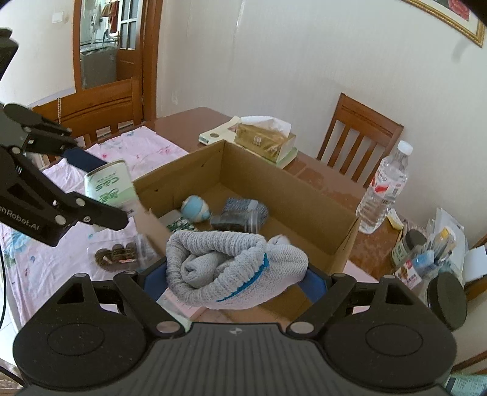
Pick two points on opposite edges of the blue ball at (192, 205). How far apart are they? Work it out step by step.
Actual span ≈ 4.7 cm
Edges: (189, 196), (199, 222)
Span in the image = √((199 − 189)² + (222 − 196)²) = 28 px
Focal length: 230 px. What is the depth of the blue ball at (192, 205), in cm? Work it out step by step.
Depth = focal length × actual span ÷ span in the image = 230 × 4.7 ÷ 28 = 38.6 cm
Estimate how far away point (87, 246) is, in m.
0.325
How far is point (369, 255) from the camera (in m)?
0.415
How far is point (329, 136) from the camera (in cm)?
115.8
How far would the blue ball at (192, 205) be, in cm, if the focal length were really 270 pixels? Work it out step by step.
Depth = focal length × actual span ÷ span in the image = 270 × 4.7 ÷ 28 = 45.3 cm
